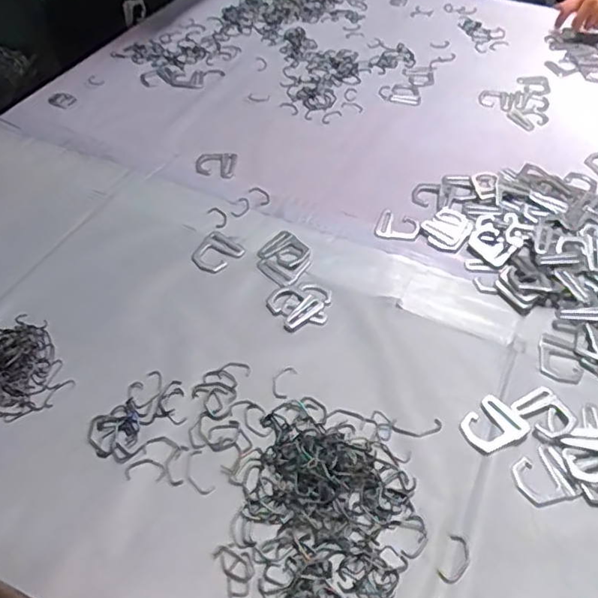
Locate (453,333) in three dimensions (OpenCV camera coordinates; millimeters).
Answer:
(161, 36, 599)

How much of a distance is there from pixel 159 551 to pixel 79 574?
0.193 ft

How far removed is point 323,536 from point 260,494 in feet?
0.204

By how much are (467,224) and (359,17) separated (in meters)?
0.559

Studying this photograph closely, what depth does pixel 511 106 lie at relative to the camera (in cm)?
86.3

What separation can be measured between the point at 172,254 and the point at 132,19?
59.9 cm

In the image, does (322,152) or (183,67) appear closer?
(322,152)

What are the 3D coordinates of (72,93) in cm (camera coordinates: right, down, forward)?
(-34.0, -30.9, 88.0)

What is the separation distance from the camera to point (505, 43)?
0.994 metres

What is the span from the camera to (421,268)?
64.9cm

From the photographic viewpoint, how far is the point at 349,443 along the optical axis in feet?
1.643

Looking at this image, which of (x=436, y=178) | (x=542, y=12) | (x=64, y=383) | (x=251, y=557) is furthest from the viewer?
(x=542, y=12)

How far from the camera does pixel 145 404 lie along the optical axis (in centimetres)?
53.5

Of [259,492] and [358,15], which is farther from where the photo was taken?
[358,15]

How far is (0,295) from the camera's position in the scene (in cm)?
61.4

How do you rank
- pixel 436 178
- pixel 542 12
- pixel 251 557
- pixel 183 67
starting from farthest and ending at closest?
pixel 542 12, pixel 183 67, pixel 436 178, pixel 251 557

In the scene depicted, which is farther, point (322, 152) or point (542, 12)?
point (542, 12)

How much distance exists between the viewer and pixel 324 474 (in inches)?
18.86

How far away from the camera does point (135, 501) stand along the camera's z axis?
1.580 feet

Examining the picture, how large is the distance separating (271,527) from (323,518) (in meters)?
0.041

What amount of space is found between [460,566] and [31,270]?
51.5cm

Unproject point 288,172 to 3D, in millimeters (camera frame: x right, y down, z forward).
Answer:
(-13, -162, 747)

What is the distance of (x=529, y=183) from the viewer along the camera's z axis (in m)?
0.728
